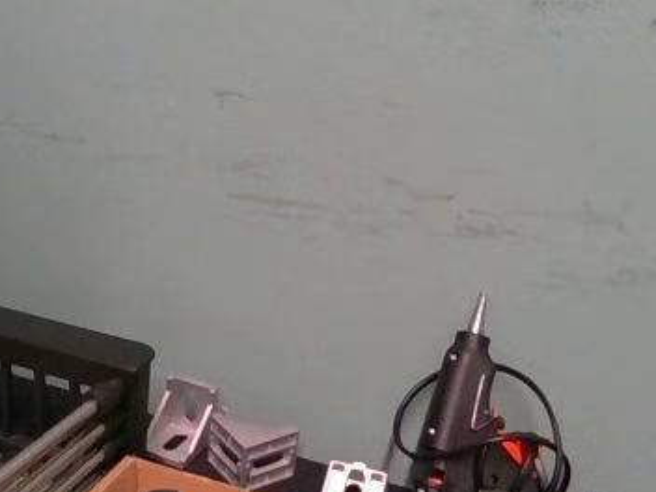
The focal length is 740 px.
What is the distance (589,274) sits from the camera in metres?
0.410

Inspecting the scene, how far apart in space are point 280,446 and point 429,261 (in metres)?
0.142

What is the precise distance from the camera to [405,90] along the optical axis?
41.6 centimetres

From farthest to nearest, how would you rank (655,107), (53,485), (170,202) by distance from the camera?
1. (170,202)
2. (655,107)
3. (53,485)

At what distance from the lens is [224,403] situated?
0.491 metres

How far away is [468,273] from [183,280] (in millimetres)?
184

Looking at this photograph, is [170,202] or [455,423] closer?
[455,423]

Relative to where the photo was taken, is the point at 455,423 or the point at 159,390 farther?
the point at 159,390

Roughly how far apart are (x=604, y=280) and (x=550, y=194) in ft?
0.185

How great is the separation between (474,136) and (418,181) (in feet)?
0.129

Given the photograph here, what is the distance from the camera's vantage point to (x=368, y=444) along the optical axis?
467mm

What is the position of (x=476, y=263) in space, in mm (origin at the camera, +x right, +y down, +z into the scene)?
(85, 11, 425)

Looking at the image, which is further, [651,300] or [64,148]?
[64,148]

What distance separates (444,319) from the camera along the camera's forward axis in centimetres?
43.7

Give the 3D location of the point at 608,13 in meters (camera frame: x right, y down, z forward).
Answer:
(0.141, -0.117, 0.382)

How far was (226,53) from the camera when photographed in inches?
17.28

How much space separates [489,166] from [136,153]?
0.719ft

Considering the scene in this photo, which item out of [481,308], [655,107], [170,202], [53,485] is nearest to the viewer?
[53,485]

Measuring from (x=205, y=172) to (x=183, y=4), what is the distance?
3.90 inches

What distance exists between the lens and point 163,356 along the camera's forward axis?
19.62 inches

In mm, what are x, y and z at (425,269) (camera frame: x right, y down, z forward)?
(57, 14, 434)

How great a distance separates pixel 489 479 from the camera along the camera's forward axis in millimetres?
387

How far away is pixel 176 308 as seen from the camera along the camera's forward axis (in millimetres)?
487
